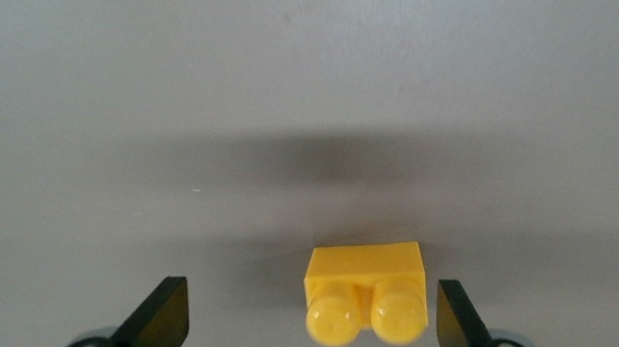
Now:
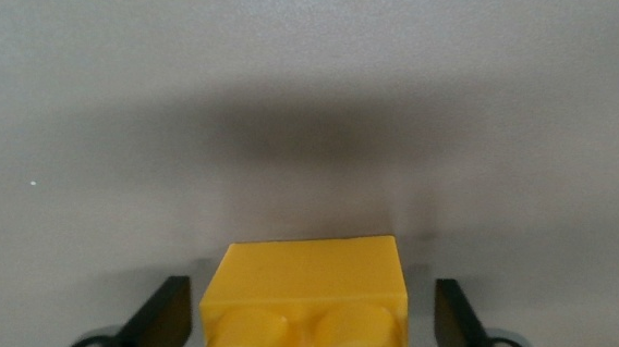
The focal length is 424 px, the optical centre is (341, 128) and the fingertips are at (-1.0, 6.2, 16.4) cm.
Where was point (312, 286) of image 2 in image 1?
[367, 270]
